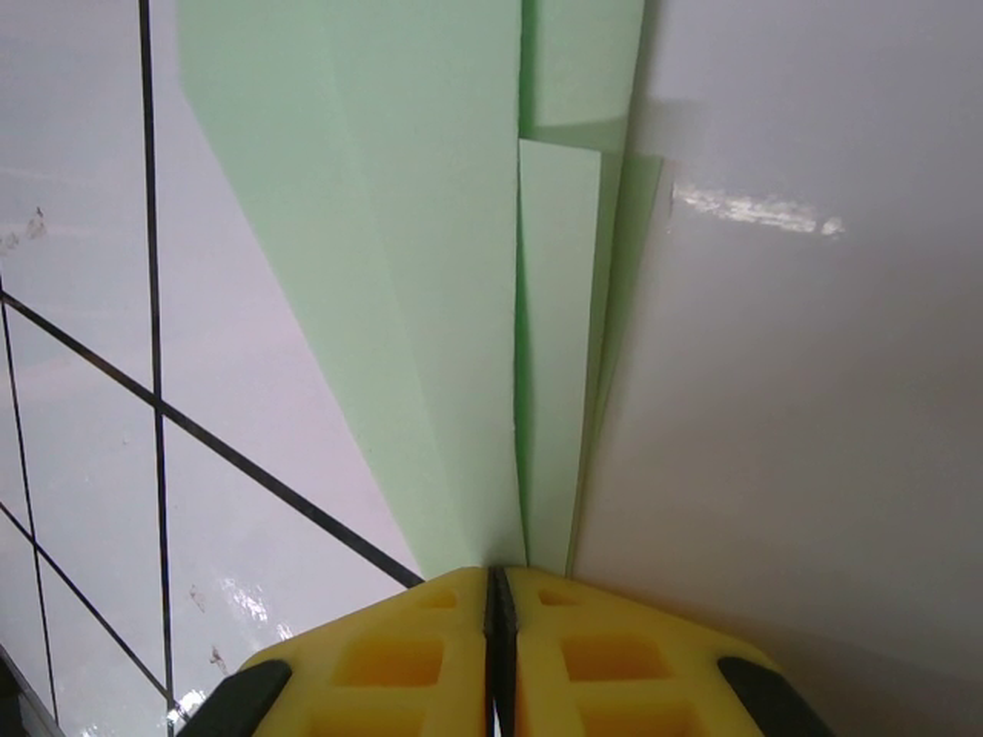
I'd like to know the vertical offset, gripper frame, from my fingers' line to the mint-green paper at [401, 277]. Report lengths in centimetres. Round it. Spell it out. Up five centimetres
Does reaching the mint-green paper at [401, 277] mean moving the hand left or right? Left
